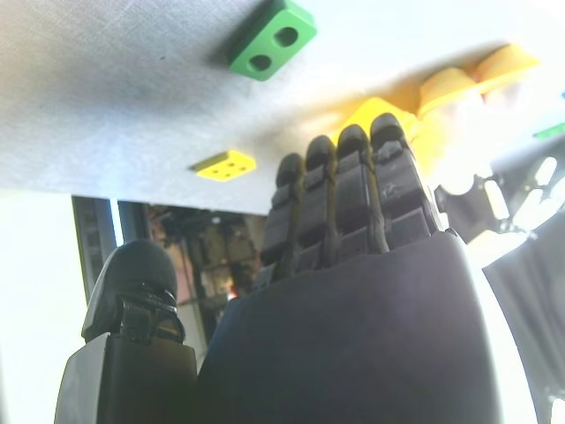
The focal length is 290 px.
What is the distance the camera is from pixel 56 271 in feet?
1.216

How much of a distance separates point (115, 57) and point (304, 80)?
0.329 ft

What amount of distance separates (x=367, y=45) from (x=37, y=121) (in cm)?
18.4

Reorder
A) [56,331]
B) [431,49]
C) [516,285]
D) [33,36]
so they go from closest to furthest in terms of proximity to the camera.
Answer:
1. [33,36]
2. [431,49]
3. [56,331]
4. [516,285]

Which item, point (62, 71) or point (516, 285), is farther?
point (516, 285)

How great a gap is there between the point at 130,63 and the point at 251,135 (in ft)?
0.341

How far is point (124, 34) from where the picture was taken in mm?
118

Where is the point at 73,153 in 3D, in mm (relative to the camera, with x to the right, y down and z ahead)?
(-149, -47, 188)

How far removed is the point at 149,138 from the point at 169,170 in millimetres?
54

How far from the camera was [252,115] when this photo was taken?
20.2 centimetres

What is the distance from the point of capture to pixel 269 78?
0.510 feet

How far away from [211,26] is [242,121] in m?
0.081

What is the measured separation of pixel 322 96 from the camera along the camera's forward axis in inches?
7.93

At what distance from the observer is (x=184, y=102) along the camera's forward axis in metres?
0.170

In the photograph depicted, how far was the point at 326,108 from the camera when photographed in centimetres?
21.8

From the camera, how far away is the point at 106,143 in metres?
0.189

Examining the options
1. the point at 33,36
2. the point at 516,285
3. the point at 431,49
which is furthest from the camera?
the point at 516,285

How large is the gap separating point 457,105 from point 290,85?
0.113 metres

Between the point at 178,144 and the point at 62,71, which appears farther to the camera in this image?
the point at 178,144

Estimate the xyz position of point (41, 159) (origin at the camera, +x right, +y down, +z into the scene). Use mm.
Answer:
(-169, -43, 185)

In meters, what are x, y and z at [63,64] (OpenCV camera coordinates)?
(-0.104, -0.070, 0.123)

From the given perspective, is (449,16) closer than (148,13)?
No

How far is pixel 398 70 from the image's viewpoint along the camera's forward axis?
19.4cm
